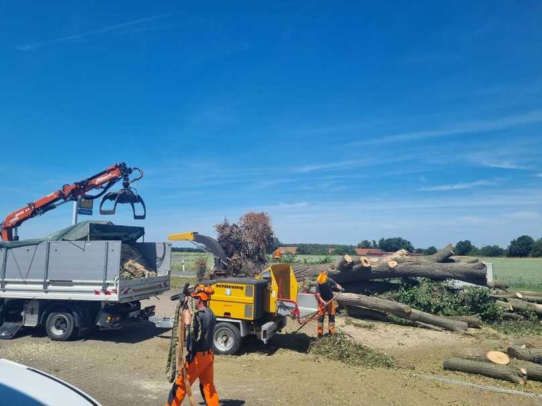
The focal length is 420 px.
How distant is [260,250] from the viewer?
18.3 m

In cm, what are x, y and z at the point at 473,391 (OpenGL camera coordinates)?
(329, -307, -674)

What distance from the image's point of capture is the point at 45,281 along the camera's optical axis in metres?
10.3

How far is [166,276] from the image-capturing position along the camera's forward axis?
469 inches

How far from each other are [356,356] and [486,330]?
5.87 m

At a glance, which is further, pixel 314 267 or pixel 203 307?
pixel 314 267

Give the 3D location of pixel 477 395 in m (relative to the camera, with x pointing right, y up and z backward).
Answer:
(3.28, -3.06, -6.57)

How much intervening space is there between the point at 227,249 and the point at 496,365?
11905 mm

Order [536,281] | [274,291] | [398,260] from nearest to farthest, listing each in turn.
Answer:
[274,291] < [398,260] < [536,281]

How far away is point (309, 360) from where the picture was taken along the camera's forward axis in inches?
343

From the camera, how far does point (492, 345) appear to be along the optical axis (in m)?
10.7

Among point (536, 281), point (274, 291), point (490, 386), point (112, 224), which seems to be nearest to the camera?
point (490, 386)

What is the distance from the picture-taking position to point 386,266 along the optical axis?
1410 cm

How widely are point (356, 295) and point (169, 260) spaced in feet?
19.3

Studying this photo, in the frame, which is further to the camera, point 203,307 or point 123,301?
point 123,301

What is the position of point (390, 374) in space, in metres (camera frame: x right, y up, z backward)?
(2.19, -3.15, -7.63)

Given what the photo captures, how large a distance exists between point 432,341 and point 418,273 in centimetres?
353

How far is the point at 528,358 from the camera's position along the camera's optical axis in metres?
7.97

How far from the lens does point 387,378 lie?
734 cm

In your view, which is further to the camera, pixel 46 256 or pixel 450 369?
pixel 46 256

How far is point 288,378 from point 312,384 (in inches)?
22.8

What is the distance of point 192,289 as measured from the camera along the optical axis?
5840mm

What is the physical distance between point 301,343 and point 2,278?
787cm
